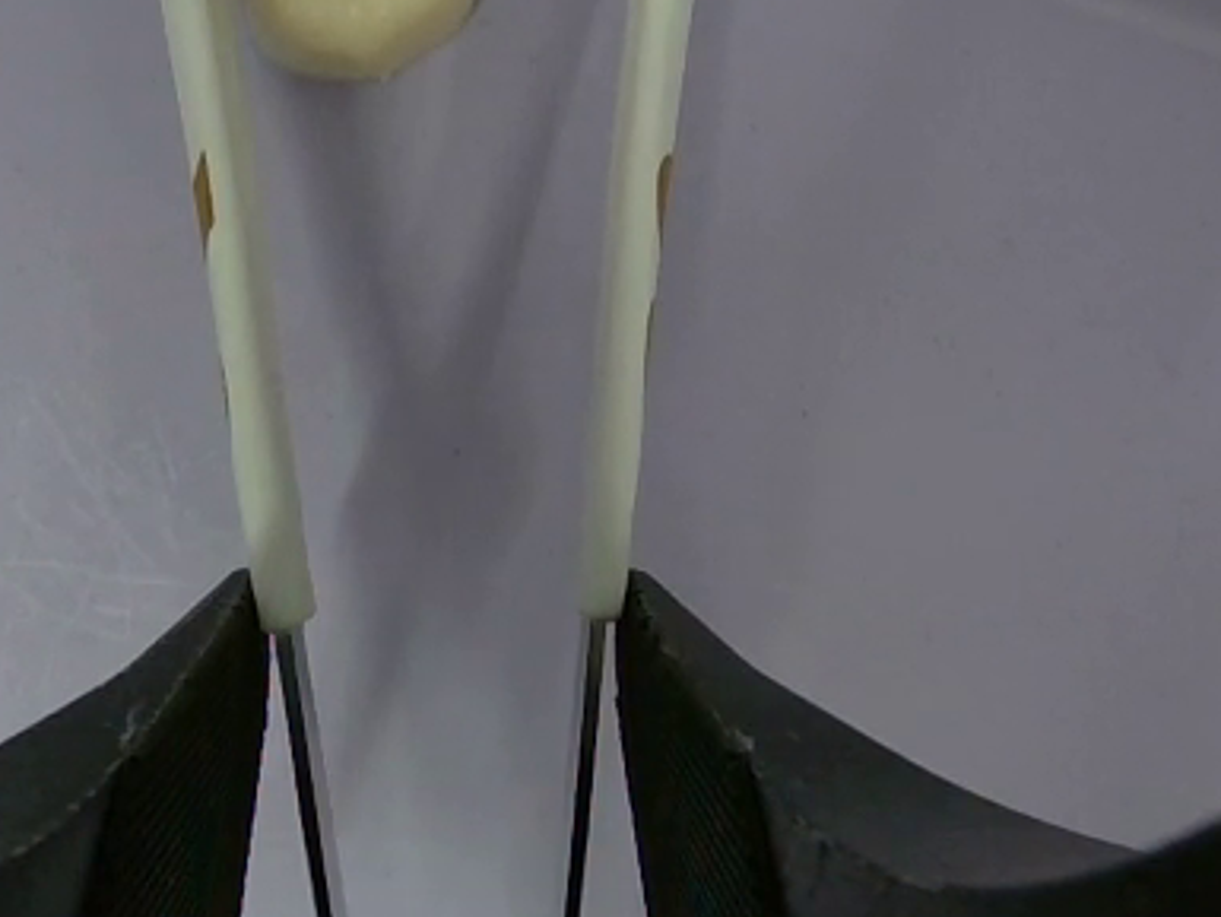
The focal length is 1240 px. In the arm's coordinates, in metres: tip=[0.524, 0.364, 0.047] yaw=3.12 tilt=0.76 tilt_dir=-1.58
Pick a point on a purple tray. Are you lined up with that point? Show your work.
Purple tray: at (1032, 464)
Where the gripper would land if it went straight down: (444, 565)
Gap right in the picture ~ 0.081 m
Gap up in the picture ~ 0.014 m
Picture right, in the arm's axes = (cos(yaw), sin(yaw)) = (cos(3.12), sin(3.12)) = (-1.000, 0.022)
Picture up, in the arm's axes = (-sin(yaw), cos(yaw)) = (-0.022, -1.000)
Move = gap right * picture right + gap up * picture up = 0.081 * (-1.000, 0.022) + 0.014 * (-0.022, -1.000) = (-0.081, -0.012) m
Goal = tip + move = (0.524, 0.364) + (-0.081, -0.012) = (0.443, 0.352) m
Length of the move = sqrt((-0.081)**2 + (-0.012)**2) = 0.082 m
Lined up (within 0.02 m)? 0.082 >= 0.02, so no
